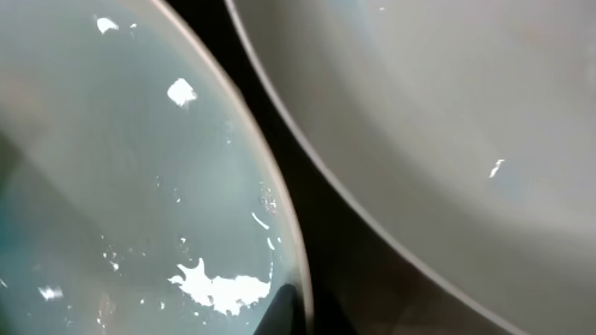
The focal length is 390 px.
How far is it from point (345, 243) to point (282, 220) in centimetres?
1.6

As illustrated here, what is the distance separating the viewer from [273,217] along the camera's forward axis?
10.0 centimetres

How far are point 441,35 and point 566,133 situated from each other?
3.3 centimetres

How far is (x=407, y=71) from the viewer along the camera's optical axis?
0.083m

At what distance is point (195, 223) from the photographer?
0.114 m

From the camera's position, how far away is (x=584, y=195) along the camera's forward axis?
0.080m

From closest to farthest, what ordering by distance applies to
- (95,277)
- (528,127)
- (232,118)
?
(528,127), (232,118), (95,277)

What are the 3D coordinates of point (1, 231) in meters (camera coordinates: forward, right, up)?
(0.139, -0.105, -0.022)

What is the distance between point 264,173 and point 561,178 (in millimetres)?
67

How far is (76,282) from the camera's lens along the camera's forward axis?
0.133 metres

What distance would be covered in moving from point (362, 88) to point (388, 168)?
19 millimetres

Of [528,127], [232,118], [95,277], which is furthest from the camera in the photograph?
[95,277]

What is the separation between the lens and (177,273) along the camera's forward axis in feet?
0.388

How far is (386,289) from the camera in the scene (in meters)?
0.096

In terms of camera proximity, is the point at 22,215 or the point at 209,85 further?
the point at 22,215

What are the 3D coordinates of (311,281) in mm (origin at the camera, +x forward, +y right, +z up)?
(93, 3, -27)

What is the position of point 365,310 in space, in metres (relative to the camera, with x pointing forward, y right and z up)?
(0.100, 0.017, -0.037)

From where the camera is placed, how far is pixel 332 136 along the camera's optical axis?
3.46 inches

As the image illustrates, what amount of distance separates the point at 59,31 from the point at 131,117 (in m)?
0.032

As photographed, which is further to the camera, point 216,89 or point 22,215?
point 22,215

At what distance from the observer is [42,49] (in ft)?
0.381

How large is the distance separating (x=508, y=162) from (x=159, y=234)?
97mm

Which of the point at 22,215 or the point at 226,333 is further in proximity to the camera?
the point at 22,215
